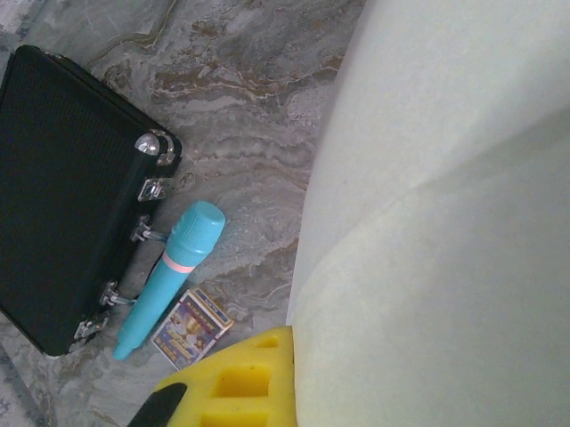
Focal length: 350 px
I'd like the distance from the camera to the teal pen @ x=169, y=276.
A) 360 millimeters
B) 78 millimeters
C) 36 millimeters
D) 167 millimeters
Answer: A) 360 millimeters
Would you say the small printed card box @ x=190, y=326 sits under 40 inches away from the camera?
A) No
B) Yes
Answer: B) Yes
